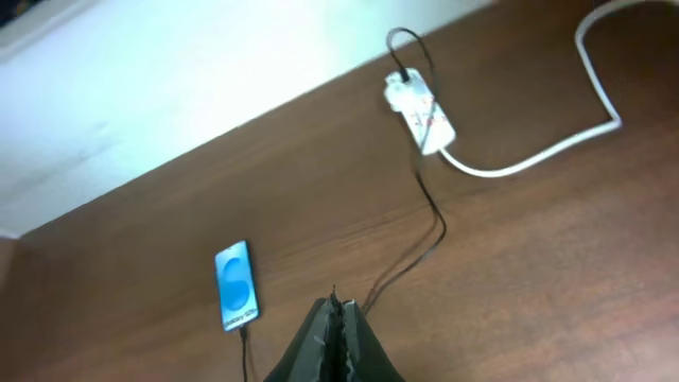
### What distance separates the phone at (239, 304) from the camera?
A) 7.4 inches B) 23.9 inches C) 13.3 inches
B

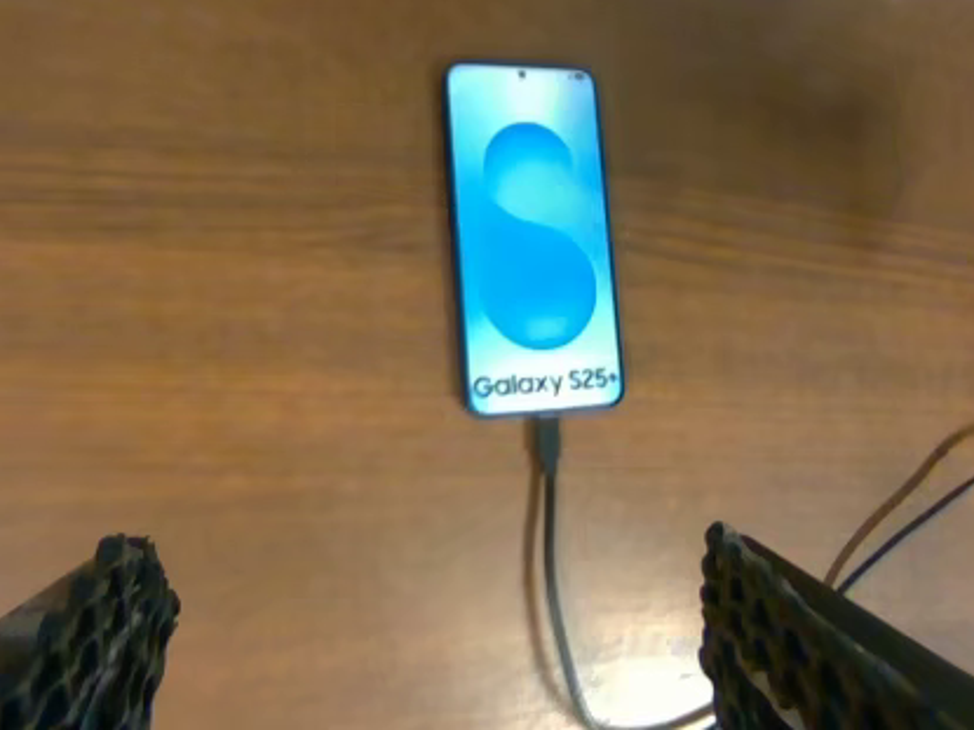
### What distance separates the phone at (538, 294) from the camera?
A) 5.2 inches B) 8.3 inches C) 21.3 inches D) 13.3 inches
D

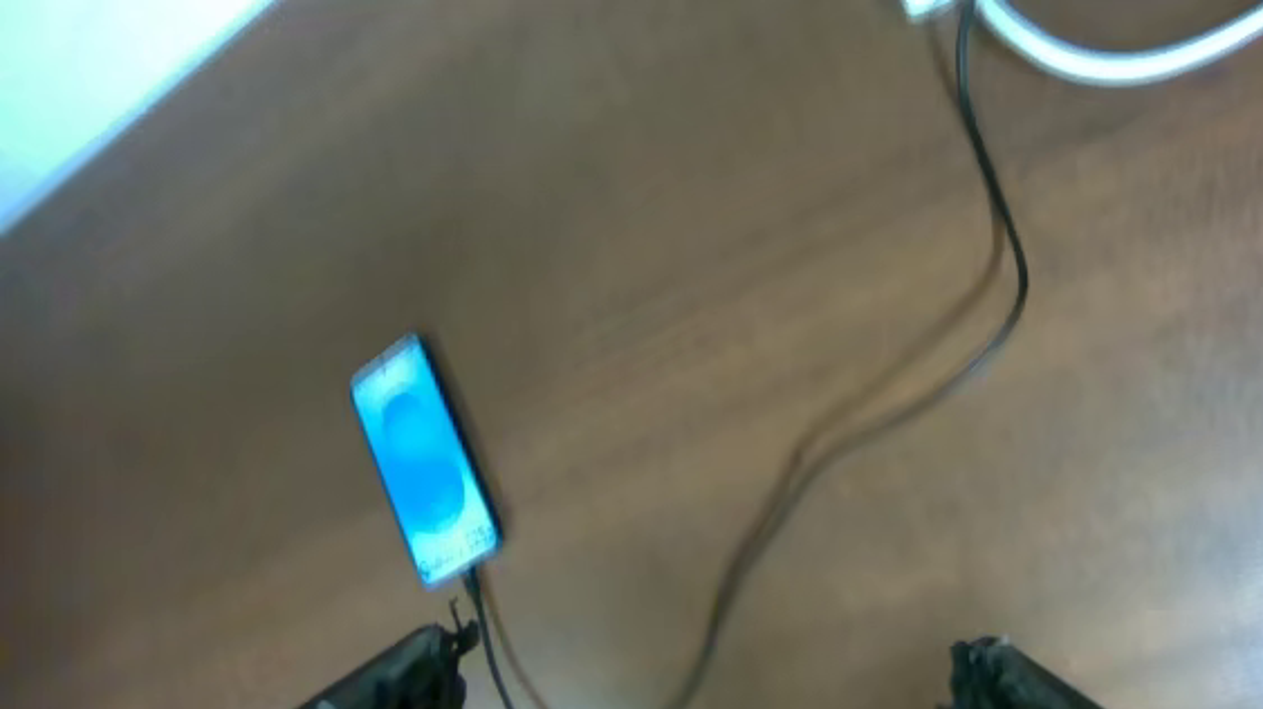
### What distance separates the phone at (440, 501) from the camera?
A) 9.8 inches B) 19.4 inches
B

